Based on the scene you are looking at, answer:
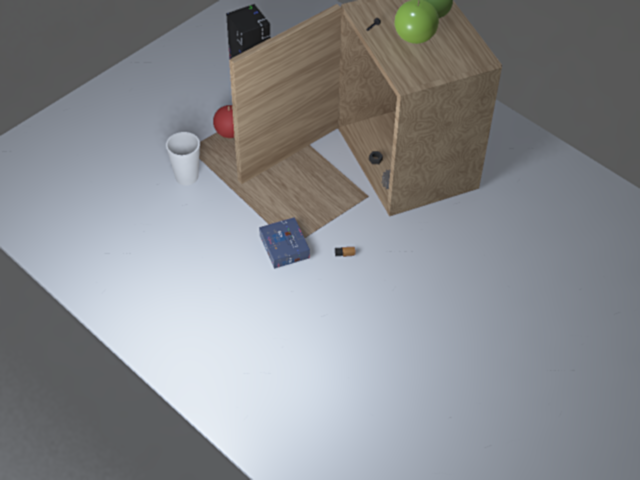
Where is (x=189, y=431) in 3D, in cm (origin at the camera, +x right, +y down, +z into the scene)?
(-33.0, 48.5, 276.2)

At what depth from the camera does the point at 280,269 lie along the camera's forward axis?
6.882 feet

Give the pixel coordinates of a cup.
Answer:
(184, 157)

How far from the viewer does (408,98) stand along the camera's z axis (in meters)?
1.936

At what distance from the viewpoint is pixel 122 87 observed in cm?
240.9

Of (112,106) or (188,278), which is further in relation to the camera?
(112,106)

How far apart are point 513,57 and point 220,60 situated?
4.893ft

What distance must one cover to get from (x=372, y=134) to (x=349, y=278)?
0.373m

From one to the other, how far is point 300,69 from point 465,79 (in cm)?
33.9

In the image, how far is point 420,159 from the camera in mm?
2082

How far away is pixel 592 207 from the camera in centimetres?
220.5

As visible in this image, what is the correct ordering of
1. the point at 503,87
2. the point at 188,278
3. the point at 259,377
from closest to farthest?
1. the point at 259,377
2. the point at 188,278
3. the point at 503,87

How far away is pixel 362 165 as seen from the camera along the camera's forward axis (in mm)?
2250

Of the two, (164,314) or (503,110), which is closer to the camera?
(164,314)

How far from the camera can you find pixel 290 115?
86.12 inches

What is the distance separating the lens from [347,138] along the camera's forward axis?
90.48 inches

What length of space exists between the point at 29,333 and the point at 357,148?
117.4 centimetres

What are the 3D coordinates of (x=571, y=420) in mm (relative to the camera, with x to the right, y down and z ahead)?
(437, 314, 1898)
